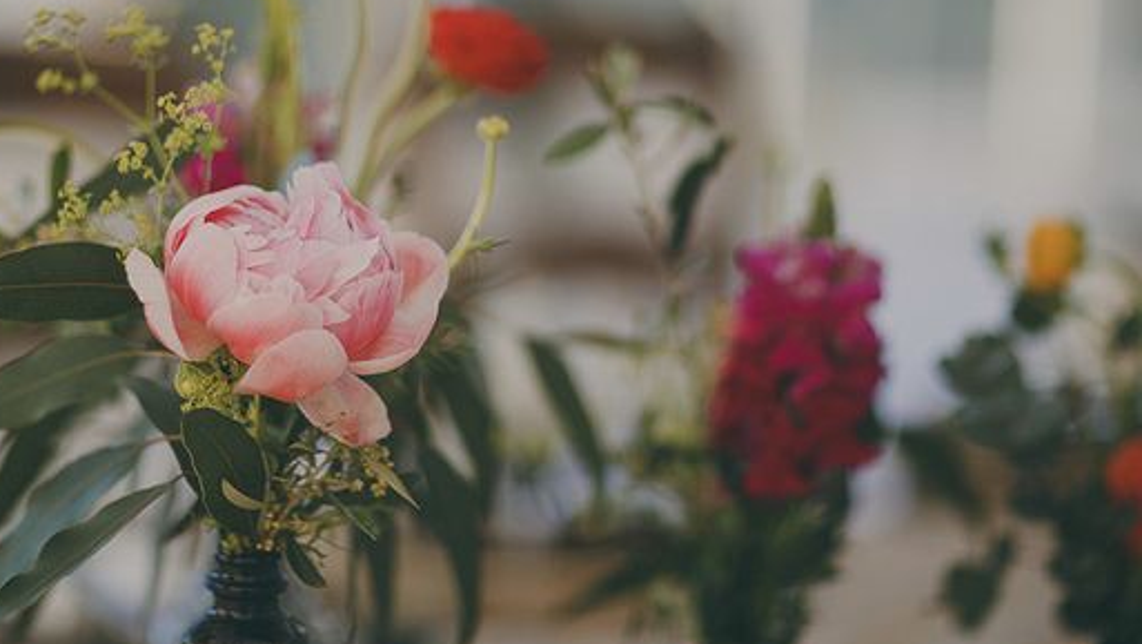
**camera to the pink peony flower at (297, 295) distance pls
(Unit: m) Just the number.**
0.852

**I'd like to know the width of the pink peony flower at (297, 295). (Unit: m) Just the number.**
0.101

